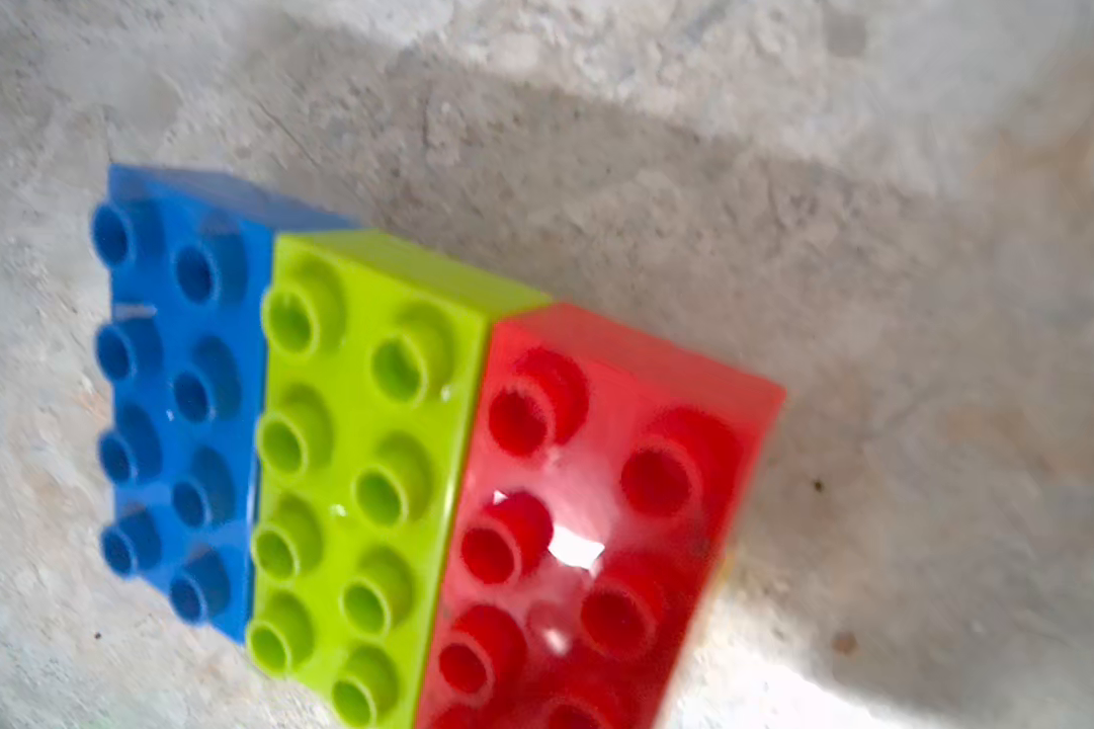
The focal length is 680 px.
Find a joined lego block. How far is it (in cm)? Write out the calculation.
Pixel: (621, 428)
Endpoints: (452, 541), (686, 631)
Apparent span = √((686 - 452)² + (631 - 541)²) = 251 px
Actual span ≈ 2.9 cm
Distance from the camera = focal length × actual span / apparent span = 680 × 2.9 / 251 = 7.9 cm
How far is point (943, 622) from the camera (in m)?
0.103
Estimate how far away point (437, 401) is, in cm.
8.1
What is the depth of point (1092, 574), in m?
0.092
